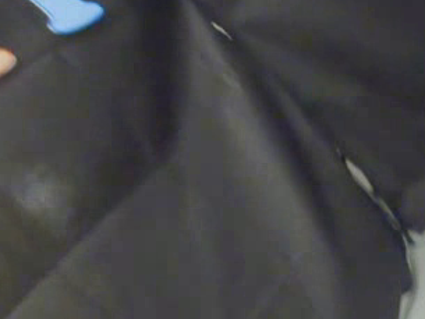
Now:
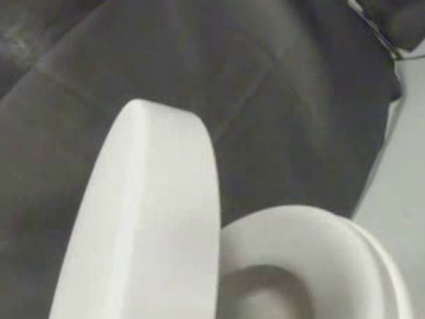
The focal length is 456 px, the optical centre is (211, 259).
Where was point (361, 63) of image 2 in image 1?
[373, 254]
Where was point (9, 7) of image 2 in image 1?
[35, 194]
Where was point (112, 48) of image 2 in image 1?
[134, 254]
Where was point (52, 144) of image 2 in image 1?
out of view
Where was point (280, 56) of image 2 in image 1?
[296, 256]
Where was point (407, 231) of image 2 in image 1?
out of view
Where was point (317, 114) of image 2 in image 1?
[330, 314]
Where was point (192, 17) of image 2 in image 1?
[213, 218]
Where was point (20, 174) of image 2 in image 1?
out of view
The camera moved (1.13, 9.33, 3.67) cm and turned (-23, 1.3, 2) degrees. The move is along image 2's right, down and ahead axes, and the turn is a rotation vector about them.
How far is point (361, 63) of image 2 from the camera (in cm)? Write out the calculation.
Same point in image 1: (373, 254)
Lens distortion: too large to triangulate
Estimated depth: about 96.1 cm
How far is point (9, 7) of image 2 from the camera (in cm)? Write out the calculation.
Same point in image 1: (35, 194)
Lens distortion: too large to triangulate
Estimated depth: about 59.6 cm
